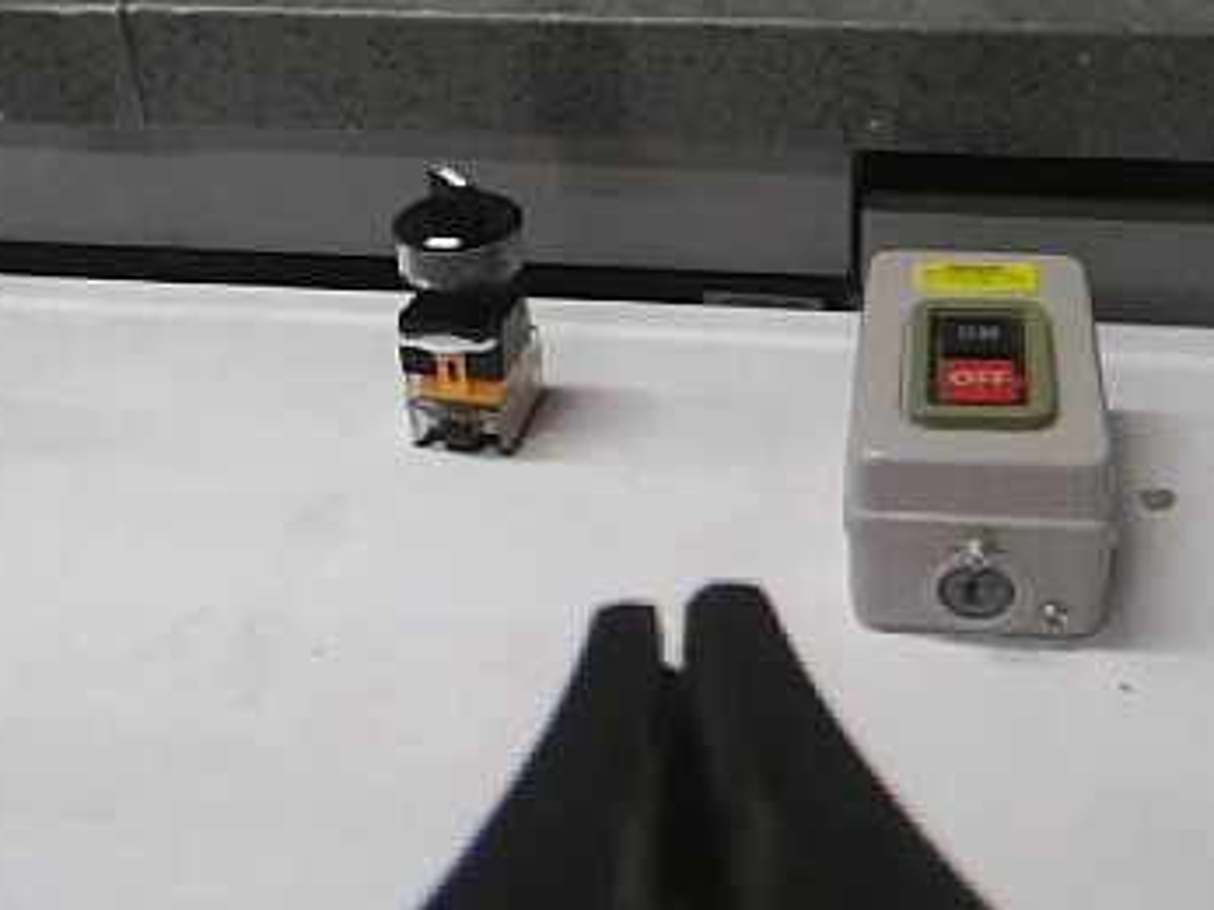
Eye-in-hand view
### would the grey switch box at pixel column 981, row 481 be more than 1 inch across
Yes

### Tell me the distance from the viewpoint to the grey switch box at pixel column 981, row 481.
About 37.2 centimeters

